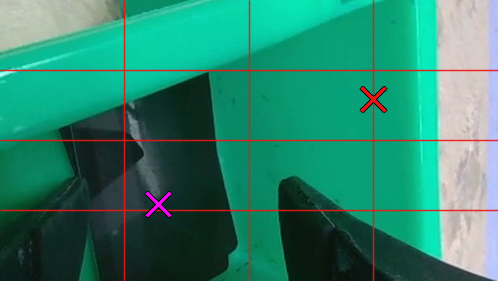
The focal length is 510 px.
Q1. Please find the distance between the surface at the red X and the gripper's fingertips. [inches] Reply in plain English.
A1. Distance from the fingertips to the surface at the red X: 2.3 inches.

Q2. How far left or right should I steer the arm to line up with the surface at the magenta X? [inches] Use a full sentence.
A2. Relative to the jaws, the side-to-side position of the surface at the magenta X is 0.3 inches left.

